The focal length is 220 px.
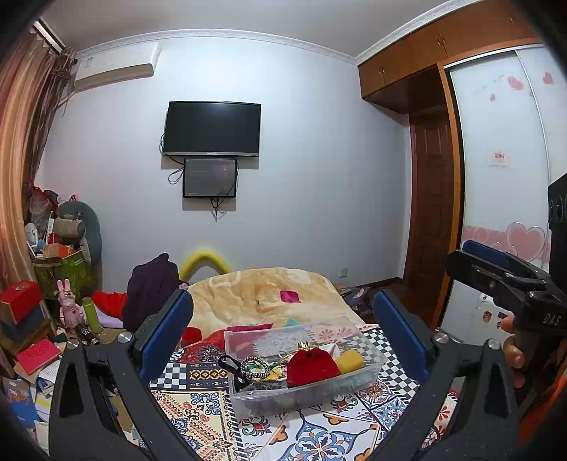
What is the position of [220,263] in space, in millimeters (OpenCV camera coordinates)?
(-498, 271, 1640)

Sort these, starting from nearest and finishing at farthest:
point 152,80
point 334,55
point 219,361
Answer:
point 219,361 < point 152,80 < point 334,55

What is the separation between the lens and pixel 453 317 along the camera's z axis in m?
1.10

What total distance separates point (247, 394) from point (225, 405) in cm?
9.3

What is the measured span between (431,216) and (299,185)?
1.45m

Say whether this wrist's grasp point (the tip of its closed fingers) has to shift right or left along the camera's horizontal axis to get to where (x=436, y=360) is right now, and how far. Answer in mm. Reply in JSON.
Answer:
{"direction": "right", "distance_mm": 58}

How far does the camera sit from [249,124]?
1.52 m

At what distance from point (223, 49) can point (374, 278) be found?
2.79 metres

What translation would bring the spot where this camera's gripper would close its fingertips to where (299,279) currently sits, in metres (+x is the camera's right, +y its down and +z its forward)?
(0.073, 0.209, 0.890)

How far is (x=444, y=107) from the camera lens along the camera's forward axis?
1.53m

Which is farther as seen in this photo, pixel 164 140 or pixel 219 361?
pixel 164 140

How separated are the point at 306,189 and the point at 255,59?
1.30 m

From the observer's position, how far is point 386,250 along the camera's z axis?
2249 mm

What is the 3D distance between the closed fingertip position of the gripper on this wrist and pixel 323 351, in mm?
250

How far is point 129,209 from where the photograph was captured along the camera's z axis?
4.479ft

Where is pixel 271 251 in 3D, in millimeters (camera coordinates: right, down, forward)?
(-99, 187, 1798)

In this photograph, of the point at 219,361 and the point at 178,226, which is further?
the point at 178,226

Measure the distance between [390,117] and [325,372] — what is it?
259.5 cm

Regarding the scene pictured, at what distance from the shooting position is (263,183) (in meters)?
1.69

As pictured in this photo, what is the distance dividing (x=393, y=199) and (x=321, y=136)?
107.2cm

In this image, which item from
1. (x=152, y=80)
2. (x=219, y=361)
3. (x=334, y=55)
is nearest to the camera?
(x=219, y=361)

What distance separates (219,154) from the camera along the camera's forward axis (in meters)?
1.48

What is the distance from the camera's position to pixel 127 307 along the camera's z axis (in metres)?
0.70

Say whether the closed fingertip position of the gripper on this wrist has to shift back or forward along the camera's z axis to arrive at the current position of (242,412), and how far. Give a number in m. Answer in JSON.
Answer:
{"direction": "forward", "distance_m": 0.101}

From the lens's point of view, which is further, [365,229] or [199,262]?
[365,229]

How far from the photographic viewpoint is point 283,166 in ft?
5.66

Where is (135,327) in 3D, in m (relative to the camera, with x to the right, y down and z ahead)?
(-0.606, 0.404, 0.670)
